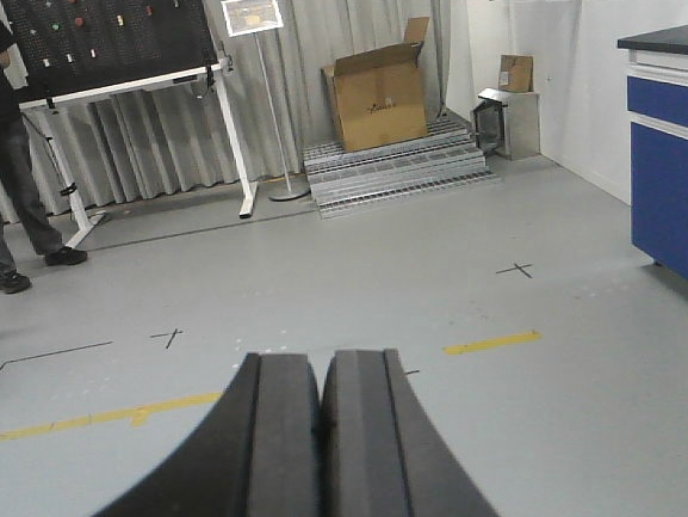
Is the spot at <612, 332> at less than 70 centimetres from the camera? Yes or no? No
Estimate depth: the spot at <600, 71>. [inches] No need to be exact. The spot at <600, 71> sits about 102 inches away.
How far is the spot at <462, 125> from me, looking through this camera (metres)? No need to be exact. It's roughly 3.53 metres from the lens.
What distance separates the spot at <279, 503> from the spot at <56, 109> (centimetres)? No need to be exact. Somewhere around 347 centimetres.
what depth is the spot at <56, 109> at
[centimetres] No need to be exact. Close to 308 centimetres.
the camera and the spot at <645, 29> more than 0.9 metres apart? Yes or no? Yes
